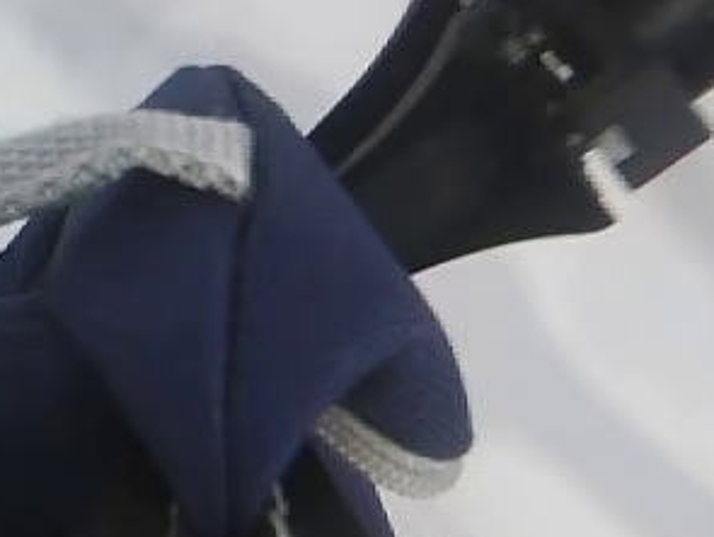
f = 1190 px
Which is nearest the camera out of point [543, 301] and point [470, 521]?
Options: point [543, 301] | point [470, 521]
point [470, 521]
What depth does the camera see point [235, 42] at?
Options: 56.9 cm | 105.8 cm
56.9 cm
Tell me how far into the scene point [286, 470] sits, measured from the camera.
Options: 16.3 cm | 6.3 cm | 26.2 cm | 10.1 cm
10.1 cm
Please report the distance between the lens and point [625, 216].
Options: 94.2 cm | 67.1 cm
67.1 cm
Need the farther of point [589, 64] and point [366, 37] from the camera.
Options: point [366, 37] | point [589, 64]
point [366, 37]
